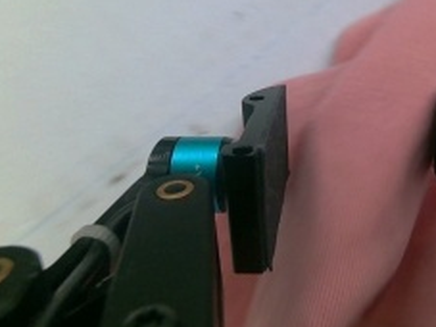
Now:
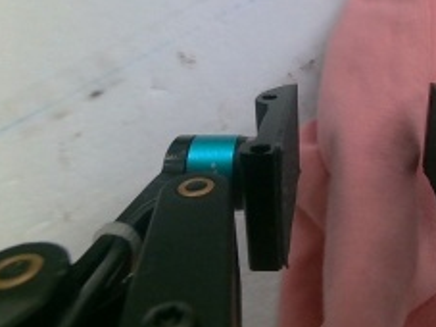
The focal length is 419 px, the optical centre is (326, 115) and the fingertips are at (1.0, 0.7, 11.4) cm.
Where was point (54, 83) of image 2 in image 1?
[79, 172]
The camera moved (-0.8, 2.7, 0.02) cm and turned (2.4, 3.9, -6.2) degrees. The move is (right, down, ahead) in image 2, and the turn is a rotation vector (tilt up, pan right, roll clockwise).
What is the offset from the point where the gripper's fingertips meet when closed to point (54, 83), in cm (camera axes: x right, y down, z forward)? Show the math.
Match in image 1: (79, 172)
Lens distortion: small
Corrected for the turn = (79, 172) rotated by (-2.4, -3.9, 6.2) degrees = (31, 163)
Shift in y = 163 - 83 = 80 px
Pixels from centre = 163 - 115 = 48 px
Depth = (focal length · move down - pixels from centre · move ahead) / shift = (419 · 2.7 - 48 · 0.02) / 80 = (1131.3 - 0.96) / 80 = 1130.34 / 80 = 14.1 cm
Right of the camera = (x - centre x) · depth / focal length = (54 - 326) · 14.1 / 419 = -9.2 cm
Down from the camera = (y - centre y) · depth / focal length = (83 - 115) · 14.1 / 419 = -1.1 cm
From the fingertips = (right, down, depth) - fingertips = (-9.2, -1.1, 14.1) - (1.0, 0.7, 11.4) = (-10.2, -1.8, 2.7) cm
Would the fingertips close on that exact spot? no
